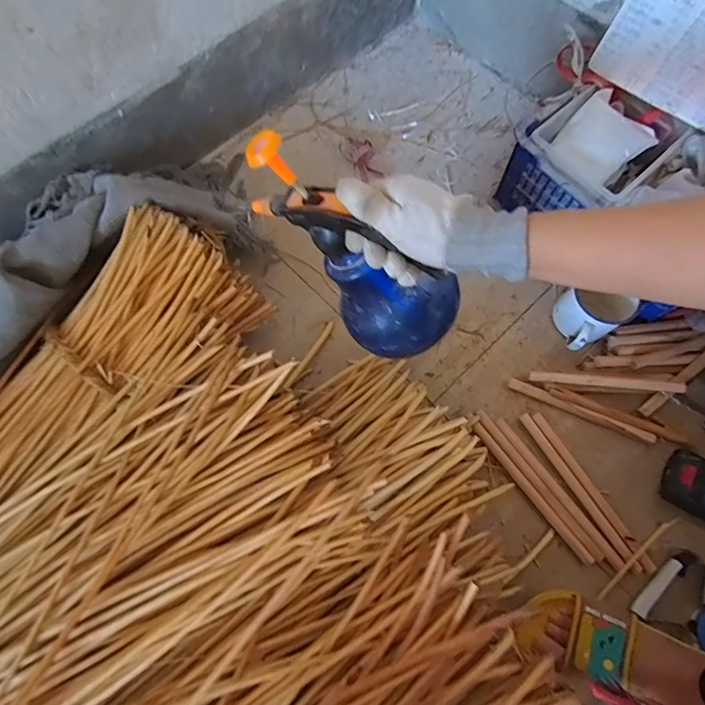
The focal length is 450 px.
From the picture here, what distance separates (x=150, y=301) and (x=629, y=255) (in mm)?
523

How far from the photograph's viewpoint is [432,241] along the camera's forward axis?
0.35 metres

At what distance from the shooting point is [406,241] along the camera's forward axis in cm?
36.2

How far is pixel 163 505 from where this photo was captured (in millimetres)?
507

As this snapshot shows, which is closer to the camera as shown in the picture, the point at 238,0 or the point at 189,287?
the point at 189,287

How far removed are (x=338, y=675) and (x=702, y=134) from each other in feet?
2.82

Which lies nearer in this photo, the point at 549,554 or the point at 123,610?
the point at 123,610

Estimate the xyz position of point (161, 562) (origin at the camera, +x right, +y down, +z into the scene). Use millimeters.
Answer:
(-207, 227, 492)

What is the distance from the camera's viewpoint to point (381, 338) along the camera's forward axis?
1.662 ft

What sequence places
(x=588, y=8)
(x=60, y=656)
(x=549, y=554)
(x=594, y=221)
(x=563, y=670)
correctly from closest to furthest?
(x=594, y=221)
(x=60, y=656)
(x=563, y=670)
(x=549, y=554)
(x=588, y=8)

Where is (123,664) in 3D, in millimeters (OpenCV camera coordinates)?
(-240, 326, 474)

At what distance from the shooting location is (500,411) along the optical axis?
0.68 metres

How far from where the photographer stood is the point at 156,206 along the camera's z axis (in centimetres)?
61.0

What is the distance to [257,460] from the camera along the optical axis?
0.53m

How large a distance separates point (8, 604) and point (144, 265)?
396 mm

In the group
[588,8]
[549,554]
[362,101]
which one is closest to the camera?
[549,554]

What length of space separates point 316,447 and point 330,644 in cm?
20.2

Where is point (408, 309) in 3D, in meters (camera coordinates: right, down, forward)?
(0.059, -0.046, 0.485)

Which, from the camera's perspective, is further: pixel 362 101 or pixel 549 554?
pixel 362 101

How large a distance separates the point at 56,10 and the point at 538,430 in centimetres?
79.3

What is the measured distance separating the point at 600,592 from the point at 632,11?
794 mm

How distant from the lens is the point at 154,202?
0.61 meters

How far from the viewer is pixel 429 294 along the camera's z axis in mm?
480
